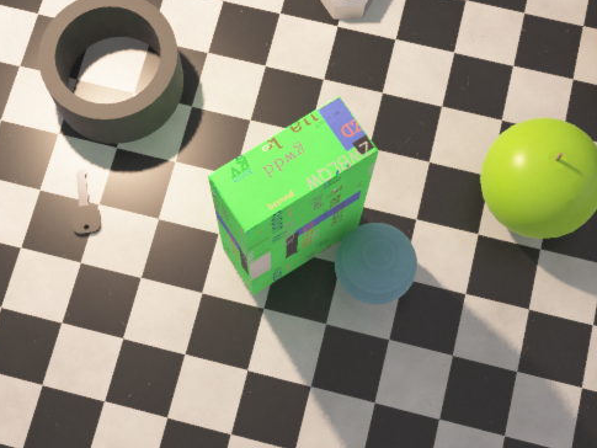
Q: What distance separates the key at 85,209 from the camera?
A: 728 millimetres.
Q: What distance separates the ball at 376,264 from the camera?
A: 667 millimetres.
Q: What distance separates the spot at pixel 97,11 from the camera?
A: 730 millimetres.
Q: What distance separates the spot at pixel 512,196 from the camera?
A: 675 millimetres.
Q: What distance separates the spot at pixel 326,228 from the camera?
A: 668 millimetres.
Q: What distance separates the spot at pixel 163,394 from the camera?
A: 696 millimetres.
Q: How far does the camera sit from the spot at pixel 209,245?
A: 726 millimetres.
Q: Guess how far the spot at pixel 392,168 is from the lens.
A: 745 millimetres.
